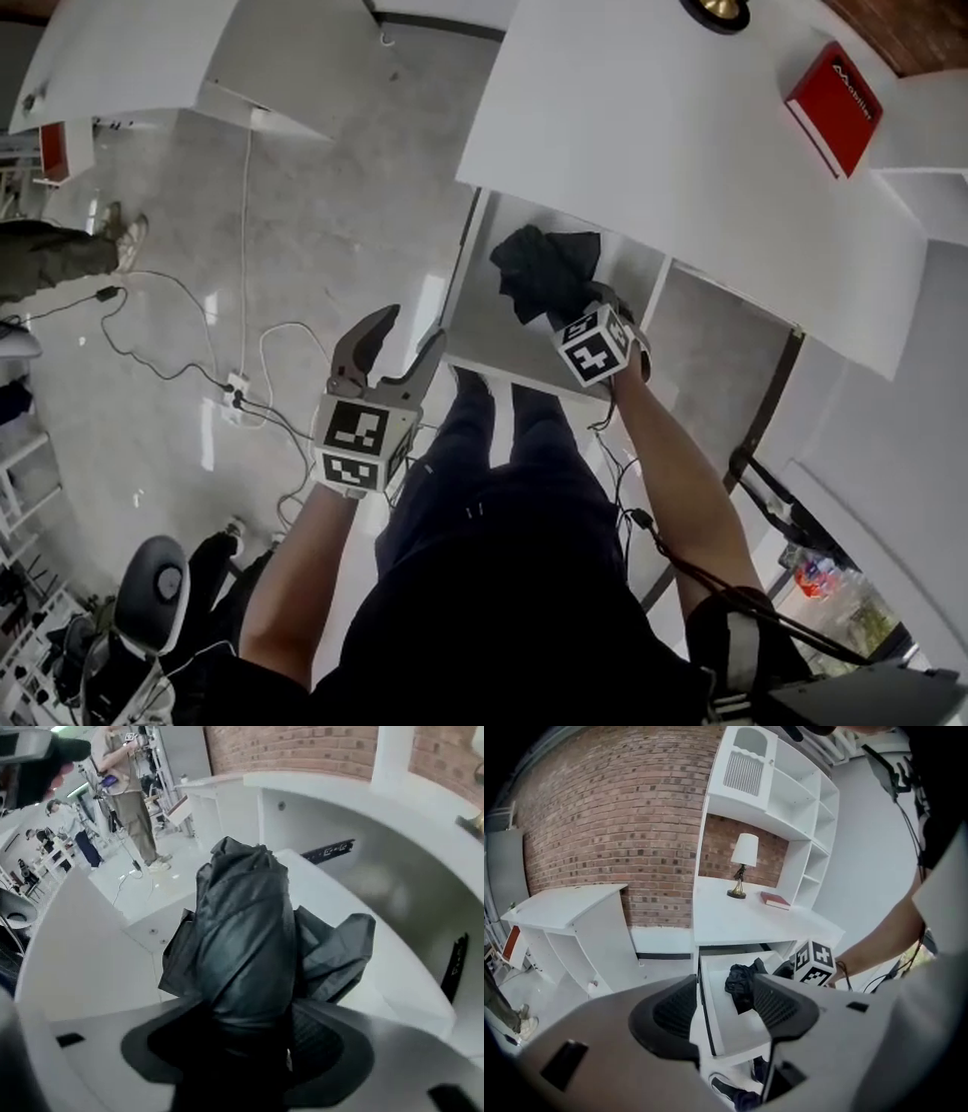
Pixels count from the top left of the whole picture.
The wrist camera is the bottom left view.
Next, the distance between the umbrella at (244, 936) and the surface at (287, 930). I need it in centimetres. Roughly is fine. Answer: 3 cm
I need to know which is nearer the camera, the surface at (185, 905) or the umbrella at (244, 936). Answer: The umbrella at (244, 936)
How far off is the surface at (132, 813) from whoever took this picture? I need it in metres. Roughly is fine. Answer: 1.06 m
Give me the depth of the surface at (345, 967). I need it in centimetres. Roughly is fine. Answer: 9 cm
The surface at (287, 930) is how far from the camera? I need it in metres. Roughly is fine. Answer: 0.09 m
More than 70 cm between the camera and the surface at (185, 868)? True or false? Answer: True
